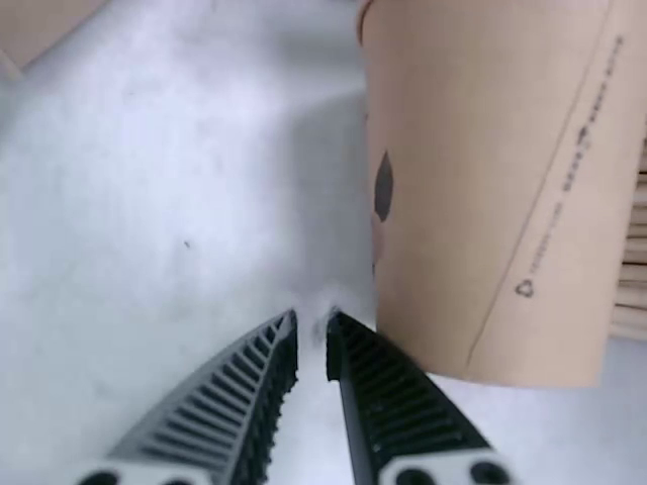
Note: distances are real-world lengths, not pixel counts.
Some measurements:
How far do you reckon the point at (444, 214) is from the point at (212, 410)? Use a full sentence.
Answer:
The vector from the point at (444, 214) to the point at (212, 410) has a length of 6.1 cm.
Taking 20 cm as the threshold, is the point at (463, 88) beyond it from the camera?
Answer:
no
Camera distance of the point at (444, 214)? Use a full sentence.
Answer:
The estimated depth of the point at (444, 214) from the camera is 9.5 cm.
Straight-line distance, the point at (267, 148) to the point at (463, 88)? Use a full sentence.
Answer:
Between the point at (267, 148) and the point at (463, 88), the distance is 6.4 cm.
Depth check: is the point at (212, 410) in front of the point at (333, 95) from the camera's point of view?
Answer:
yes
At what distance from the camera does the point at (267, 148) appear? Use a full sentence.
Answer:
From the lens, the point at (267, 148) is about 13.8 cm away.
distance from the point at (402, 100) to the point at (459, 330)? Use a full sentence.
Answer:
The distance of the point at (402, 100) from the point at (459, 330) is about 5.0 cm.
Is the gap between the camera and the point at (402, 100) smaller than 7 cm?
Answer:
no
